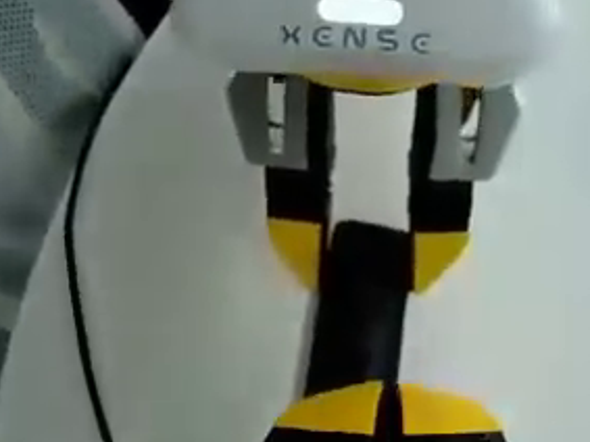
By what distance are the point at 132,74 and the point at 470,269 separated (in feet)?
0.750

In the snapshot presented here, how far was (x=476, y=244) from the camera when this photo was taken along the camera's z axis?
0.697 ft

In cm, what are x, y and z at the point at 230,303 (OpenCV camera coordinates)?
(-3.2, 3.9, 20.8)

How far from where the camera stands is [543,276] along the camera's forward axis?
0.205m

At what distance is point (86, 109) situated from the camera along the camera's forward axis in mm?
269

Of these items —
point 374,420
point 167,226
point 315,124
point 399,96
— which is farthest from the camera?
point 399,96

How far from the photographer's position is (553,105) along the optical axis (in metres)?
0.240

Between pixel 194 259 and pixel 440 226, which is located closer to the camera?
pixel 440 226

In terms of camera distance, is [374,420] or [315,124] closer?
[374,420]

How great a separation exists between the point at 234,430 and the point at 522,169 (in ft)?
0.676

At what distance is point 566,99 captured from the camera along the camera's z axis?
242mm

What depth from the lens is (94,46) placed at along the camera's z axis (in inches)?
9.98

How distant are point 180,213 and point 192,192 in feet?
0.042

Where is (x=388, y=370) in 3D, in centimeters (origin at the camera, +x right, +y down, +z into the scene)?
(3.9, 6.7, 18.4)

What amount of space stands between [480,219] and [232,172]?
13.3cm

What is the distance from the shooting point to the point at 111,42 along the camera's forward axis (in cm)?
25.9

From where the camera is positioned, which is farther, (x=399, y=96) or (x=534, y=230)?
(x=399, y=96)

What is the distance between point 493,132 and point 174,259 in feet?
0.522

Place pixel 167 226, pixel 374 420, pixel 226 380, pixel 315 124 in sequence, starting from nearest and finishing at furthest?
pixel 374 420 < pixel 315 124 < pixel 226 380 < pixel 167 226

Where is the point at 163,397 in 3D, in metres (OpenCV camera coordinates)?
(-0.065, 0.084, 0.194)

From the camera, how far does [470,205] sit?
151mm

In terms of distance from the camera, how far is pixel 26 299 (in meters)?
0.209

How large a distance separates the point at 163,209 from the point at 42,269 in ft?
0.261
